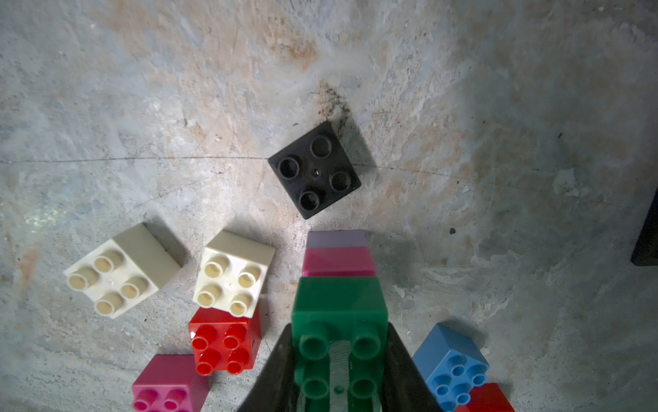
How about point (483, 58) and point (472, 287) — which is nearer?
point (483, 58)

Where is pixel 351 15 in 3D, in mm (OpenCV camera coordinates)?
(7, -77, 102)

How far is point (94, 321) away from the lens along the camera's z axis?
14.0 centimetres

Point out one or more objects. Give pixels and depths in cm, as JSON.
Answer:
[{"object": "red square brick", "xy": [223, 341], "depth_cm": 12.1}, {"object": "loose pink brick", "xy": [168, 381], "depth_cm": 13.4}, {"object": "green brick", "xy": [337, 303], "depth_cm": 7.7}, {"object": "blue oblong brick", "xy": [449, 361], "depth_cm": 13.8}, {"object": "lilac brick", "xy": [336, 239], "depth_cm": 12.1}, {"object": "black brick", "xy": [315, 168], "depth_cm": 10.2}]

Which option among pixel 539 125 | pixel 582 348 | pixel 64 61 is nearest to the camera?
pixel 64 61

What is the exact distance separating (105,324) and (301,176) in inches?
6.05

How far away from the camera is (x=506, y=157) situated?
0.414 feet

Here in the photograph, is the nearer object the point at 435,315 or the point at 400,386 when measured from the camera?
the point at 400,386

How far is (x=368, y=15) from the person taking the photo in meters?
0.103

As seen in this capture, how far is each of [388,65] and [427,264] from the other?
0.106 meters

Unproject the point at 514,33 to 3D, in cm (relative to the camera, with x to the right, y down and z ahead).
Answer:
(8.4, -7.4, 10.8)

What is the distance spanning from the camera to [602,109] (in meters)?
0.122

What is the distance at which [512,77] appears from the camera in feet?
0.374

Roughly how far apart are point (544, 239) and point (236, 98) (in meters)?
0.192

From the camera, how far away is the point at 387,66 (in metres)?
0.109

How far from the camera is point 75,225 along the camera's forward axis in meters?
0.122

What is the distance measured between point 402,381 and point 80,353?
200 millimetres

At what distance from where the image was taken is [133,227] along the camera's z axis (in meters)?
0.118
